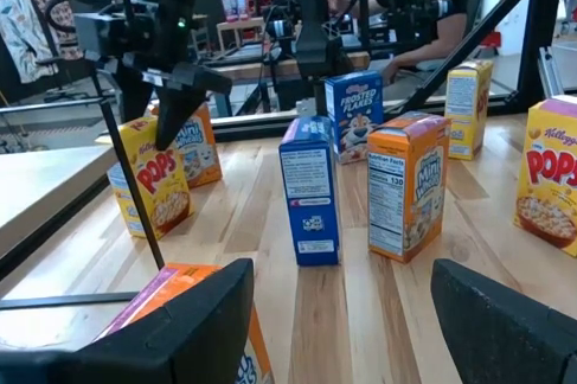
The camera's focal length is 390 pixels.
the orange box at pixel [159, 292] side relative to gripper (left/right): left
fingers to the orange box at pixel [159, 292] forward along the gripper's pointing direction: 0.043m
